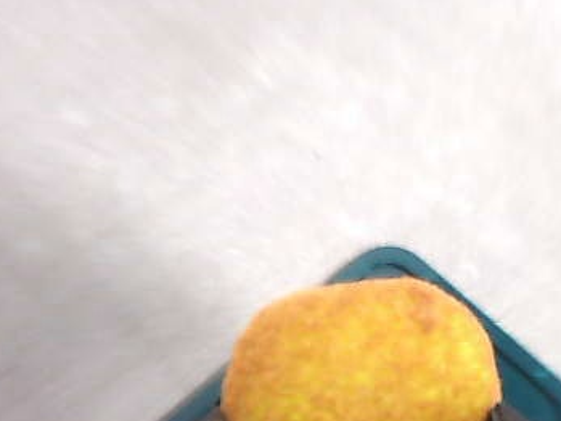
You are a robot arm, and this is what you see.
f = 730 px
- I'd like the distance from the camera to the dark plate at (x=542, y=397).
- 38.8 centimeters.
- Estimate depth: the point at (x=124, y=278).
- 42.1 centimeters.
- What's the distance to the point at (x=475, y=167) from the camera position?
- 47.7 centimeters.
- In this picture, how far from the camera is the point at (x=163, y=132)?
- 47.9 centimeters.
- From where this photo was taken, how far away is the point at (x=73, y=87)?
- 49.4 centimeters.
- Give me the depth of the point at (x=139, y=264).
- 42.7 centimeters.
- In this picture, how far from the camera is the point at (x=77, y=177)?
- 45.7 centimeters.
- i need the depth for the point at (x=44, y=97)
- 48.9 centimeters.
